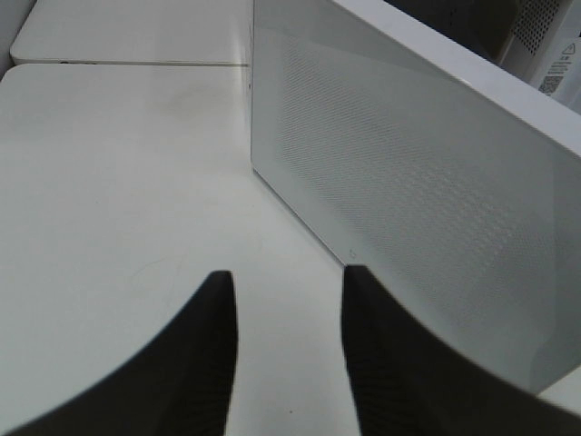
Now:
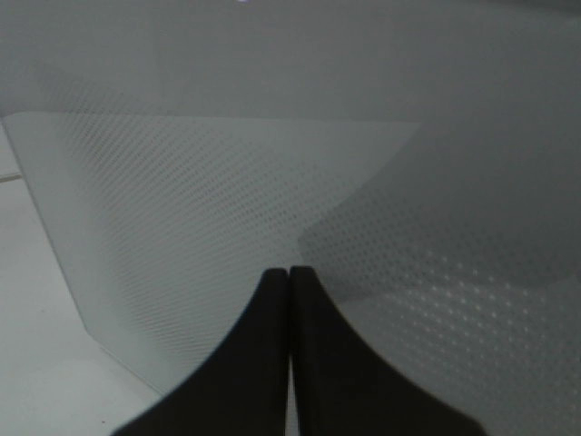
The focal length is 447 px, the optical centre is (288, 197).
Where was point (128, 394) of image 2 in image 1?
[267, 197]
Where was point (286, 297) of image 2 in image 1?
on the gripper
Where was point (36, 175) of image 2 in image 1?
[260, 71]
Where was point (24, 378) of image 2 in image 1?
[215, 176]
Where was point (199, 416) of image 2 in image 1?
on the gripper
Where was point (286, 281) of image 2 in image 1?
on the gripper
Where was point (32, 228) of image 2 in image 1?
[215, 98]
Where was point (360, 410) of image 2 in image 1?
on the gripper
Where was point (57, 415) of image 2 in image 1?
[232, 197]
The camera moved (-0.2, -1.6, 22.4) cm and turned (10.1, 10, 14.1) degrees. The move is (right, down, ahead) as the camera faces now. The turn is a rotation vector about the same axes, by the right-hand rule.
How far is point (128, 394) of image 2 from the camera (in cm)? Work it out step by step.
In image 1: (267, 197)
Lens distortion: small
Corrected for the turn = (267, 197) rotated by (-10.1, -10, -14.1) degrees = (198, 292)
Shift in y = 292 - 394 = -102 px
Pixels from centre = 292 - 197 = 95 px
Depth = (focal length × move down - pixels from centre × move ahead) / shift = (447 × (-1.6) - 95 × 22.4) / (-102) = (-715.2 - 2128) / (-102) = -2843.2 / (-102) = 27.9 cm
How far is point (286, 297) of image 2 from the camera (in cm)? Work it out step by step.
In image 1: it moves with the camera, so can't triangulate
Depth ≈ 10.1 cm
